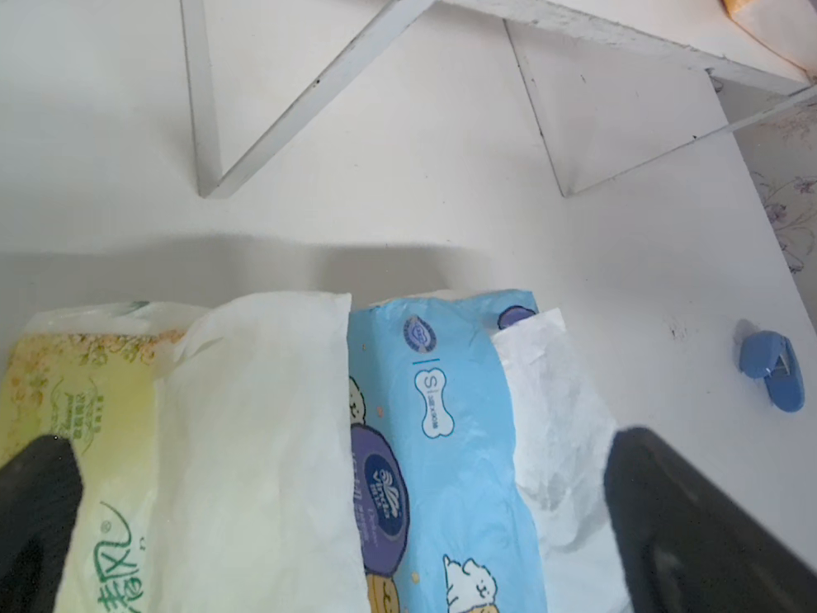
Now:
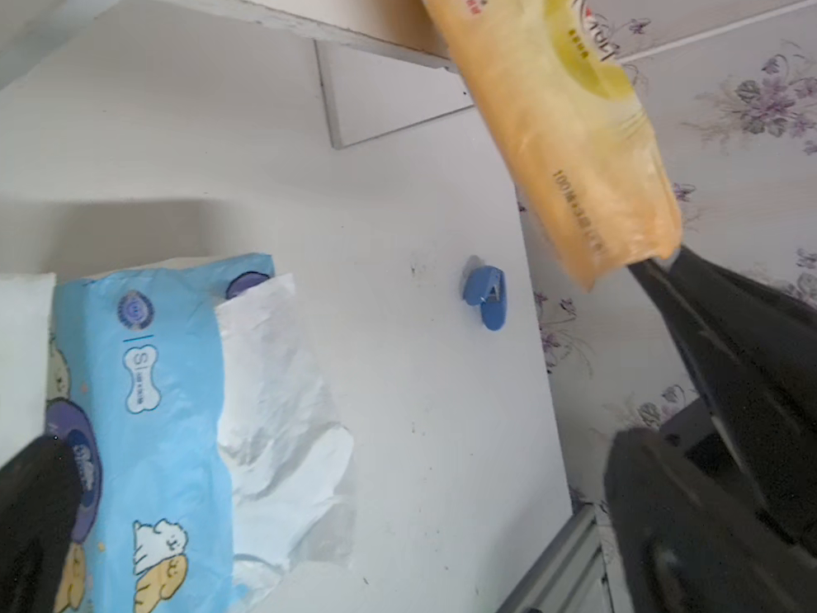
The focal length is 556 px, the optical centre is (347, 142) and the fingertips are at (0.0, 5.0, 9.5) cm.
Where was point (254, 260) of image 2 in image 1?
[517, 295]
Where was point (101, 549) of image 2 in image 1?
[415, 580]
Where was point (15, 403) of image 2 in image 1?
[325, 417]
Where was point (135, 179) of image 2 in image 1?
[386, 226]
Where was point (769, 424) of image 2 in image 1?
out of view
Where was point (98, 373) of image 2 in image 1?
[393, 394]
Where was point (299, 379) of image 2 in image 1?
[587, 423]
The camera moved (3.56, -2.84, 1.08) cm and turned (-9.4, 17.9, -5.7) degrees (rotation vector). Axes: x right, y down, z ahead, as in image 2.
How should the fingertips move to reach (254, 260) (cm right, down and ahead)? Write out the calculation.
Match in image 1: (517, 295)
Lens distortion: small
With the camera's turn undone = (517, 295) rotated by (9.4, -17.9, 5.7) degrees = (325, 202)
Parallax in x = 325 - 254 = 71 px
Pixels from centre = 325 - 347 = -22 px
Depth = (focal length × move right - pixels from centre × move ahead) / parallax = (556 × 3.56 - (-22) × 1.08) / 71 = (1979.36 - (-23.76)) / 71 = 2003.12 / 71 = 28.2 cm
Right of the camera ≈ -4.7 cm
Down from the camera ≈ 5.6 cm
Offset = (right, down, depth) - fingertips = (-4.7, 5.6, 28.2) - (0.0, 5.0, 9.5) = (-4.7, 0.6, 18.7) cm
If I closed now, would that point be between the fingertips? no
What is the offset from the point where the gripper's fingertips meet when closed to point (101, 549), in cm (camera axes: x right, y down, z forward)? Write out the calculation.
Match in image 1: (415, 580)
Lens distortion: small
With the camera's turn undone = (415, 580) rotated by (9.4, -17.9, 5.7) degrees = (205, 451)
Parallax in x = 205 - 101 = 104 px
Pixels from centre = 205 - 347 = -142 px
Depth = (focal length × move right - pixels from centre × move ahead) / parallax = (556 × 3.56 - (-142) × 1.08) / 104 = (1979.36 - (-153.36)) / 104 = 2132.72 / 104 = 20.5 cm
Right of the camera ≈ -9.1 cm
Down from the camera ≈ 14.1 cm
Offset = (right, down, depth) - fingertips = (-9.1, 14.1, 20.5) - (0.0, 5.0, 9.5) = (-9.1, 9.1, 11.0) cm
If I closed now, would that point be between the fingertips? no
